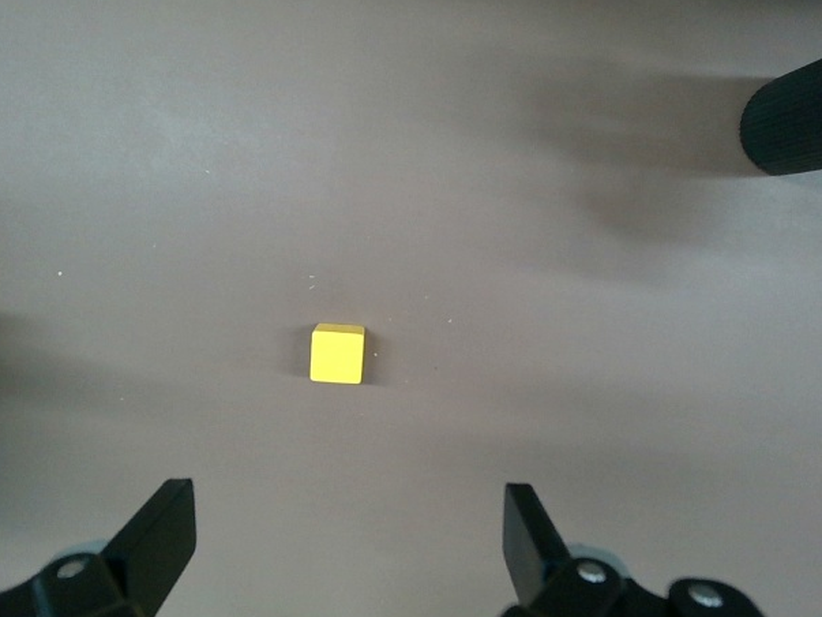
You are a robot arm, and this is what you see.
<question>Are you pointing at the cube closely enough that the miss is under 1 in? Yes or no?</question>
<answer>No.</answer>
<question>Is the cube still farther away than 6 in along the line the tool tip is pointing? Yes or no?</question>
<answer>Yes.</answer>
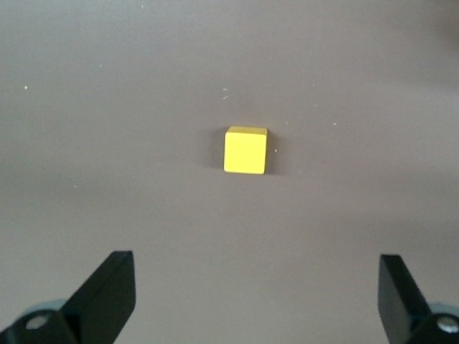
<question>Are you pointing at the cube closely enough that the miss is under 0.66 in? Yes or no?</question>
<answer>No.</answer>
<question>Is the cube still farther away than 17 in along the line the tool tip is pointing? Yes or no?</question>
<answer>No.</answer>
